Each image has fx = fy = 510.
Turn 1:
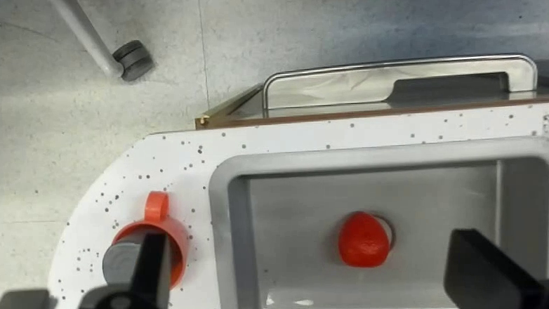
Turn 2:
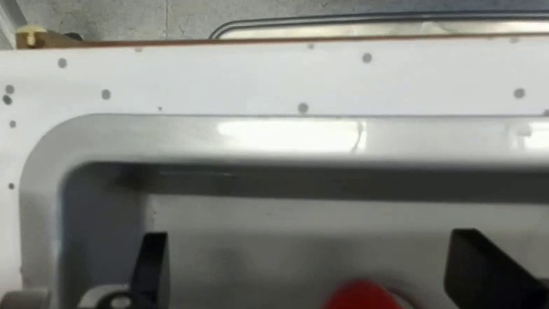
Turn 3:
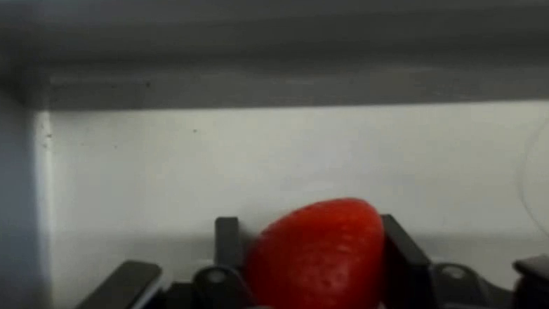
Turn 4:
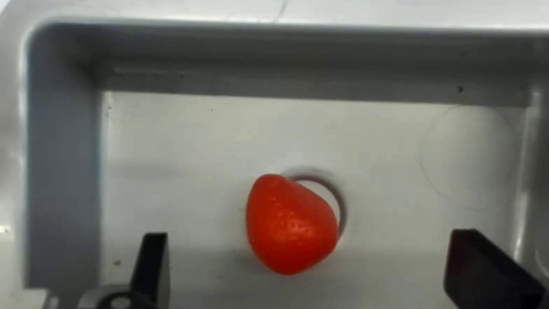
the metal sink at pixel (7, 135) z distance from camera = 19.0 cm
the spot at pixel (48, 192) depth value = 21.1 cm
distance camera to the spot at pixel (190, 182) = 26.0 cm
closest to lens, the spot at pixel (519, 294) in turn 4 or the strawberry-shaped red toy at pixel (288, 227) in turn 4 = the spot at pixel (519, 294) in turn 4
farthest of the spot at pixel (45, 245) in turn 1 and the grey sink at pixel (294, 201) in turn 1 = the spot at pixel (45, 245) in turn 1
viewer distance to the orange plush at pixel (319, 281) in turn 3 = 14.0 cm
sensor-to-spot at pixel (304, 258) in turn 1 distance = 47.4 cm
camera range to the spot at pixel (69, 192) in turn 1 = 99.5 cm
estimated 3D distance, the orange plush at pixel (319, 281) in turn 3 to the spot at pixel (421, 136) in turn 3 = 6.1 cm
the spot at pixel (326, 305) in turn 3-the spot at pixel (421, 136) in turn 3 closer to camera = the spot at pixel (326, 305) in turn 3
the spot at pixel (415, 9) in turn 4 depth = 19.0 cm
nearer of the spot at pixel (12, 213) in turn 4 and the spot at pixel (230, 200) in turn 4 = the spot at pixel (12, 213) in turn 4
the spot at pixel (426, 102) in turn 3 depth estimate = 16.9 cm
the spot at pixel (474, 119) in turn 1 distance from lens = 37.8 cm
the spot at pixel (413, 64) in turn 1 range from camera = 49.1 cm
